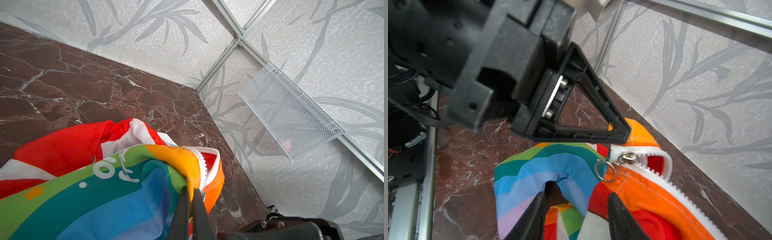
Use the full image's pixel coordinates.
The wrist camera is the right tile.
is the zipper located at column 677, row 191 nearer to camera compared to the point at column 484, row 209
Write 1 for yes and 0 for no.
1
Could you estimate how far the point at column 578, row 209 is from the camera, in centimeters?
Its depth is about 19.4 cm.
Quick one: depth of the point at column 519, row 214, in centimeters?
21.4 cm or so.
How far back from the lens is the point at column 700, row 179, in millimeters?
The depth is 455 mm.
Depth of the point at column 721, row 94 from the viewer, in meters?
It's about 0.452 m away.
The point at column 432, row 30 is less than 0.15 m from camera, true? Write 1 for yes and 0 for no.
1
